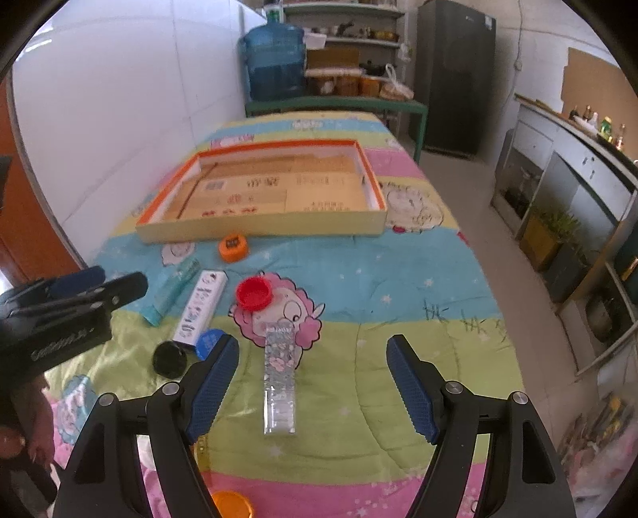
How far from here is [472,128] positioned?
1.536 m

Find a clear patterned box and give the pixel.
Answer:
[280, 378]

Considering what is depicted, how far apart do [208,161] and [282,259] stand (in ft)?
1.019

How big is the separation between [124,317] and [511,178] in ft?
5.643

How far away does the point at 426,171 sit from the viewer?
4.951 ft

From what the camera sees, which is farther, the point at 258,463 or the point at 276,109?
the point at 276,109

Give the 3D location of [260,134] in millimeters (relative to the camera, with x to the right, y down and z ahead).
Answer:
(-135, -341, 530)

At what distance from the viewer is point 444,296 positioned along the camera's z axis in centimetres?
20.5

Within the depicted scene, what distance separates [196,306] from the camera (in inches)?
7.64

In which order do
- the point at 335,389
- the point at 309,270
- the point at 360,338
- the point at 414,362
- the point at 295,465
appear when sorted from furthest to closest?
the point at 309,270, the point at 360,338, the point at 335,389, the point at 295,465, the point at 414,362

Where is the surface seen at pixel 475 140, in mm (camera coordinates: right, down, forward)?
(1434, -1184, 1617)

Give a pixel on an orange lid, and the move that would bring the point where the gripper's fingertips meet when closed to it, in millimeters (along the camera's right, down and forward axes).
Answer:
(233, 247), offset (-83, -62, 109)

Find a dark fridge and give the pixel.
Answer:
(455, 75)

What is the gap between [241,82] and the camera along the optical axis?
2.565ft

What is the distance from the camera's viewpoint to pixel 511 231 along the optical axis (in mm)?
1071

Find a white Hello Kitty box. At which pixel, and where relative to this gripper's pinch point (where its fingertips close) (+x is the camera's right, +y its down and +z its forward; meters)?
(201, 307), offset (-0.098, -0.007, 0.064)

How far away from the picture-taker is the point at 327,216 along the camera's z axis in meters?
0.242

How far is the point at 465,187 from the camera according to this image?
4.554ft

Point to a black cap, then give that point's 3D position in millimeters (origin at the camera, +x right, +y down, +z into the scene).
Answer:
(171, 360), at (-114, 69, 162)

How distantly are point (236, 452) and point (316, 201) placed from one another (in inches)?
11.00

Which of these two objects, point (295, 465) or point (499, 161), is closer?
point (295, 465)

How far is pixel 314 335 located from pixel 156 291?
0.560ft

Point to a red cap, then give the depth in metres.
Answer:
(253, 294), 0.210 metres
